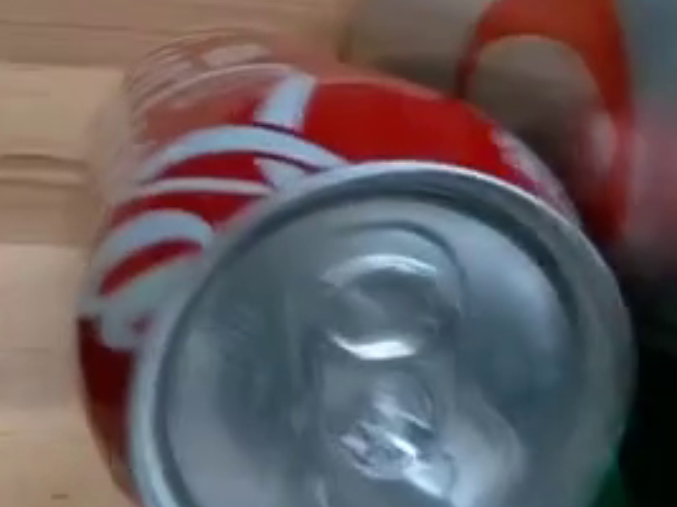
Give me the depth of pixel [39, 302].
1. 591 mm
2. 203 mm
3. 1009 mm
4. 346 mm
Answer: 2.
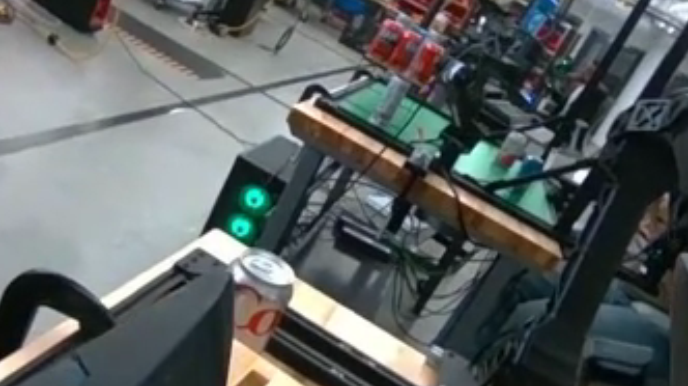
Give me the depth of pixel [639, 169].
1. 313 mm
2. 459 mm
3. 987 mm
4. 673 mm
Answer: 4.
